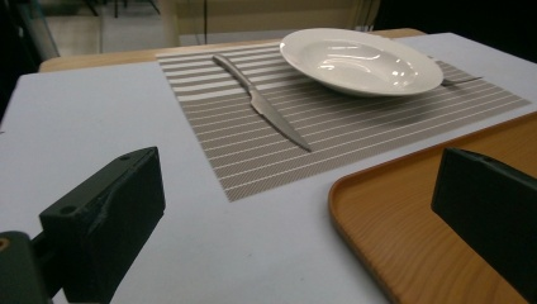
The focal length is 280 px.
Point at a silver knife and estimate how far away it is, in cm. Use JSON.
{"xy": [267, 110], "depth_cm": 30.5}
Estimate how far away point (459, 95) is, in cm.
38.5
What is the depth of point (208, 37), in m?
1.580
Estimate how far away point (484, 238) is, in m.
0.079
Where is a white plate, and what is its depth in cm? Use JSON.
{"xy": [362, 65], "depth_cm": 41.5}
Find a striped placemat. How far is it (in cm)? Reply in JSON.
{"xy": [352, 128], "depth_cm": 29.7}
